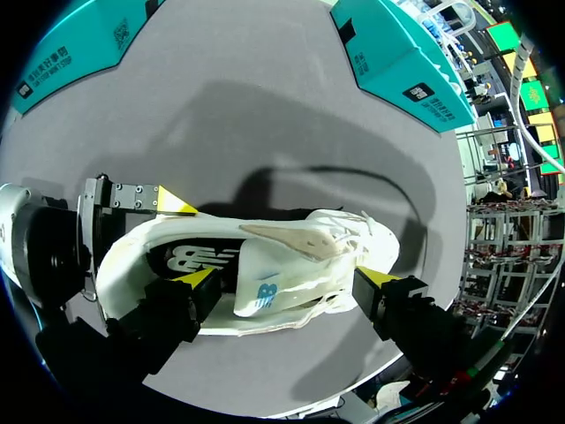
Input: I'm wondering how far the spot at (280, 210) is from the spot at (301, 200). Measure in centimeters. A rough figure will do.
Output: 3 cm
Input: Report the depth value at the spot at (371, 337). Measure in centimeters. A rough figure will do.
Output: 26 cm
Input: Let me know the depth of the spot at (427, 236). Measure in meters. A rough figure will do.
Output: 0.33 m
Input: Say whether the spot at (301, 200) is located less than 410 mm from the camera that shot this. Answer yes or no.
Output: Yes
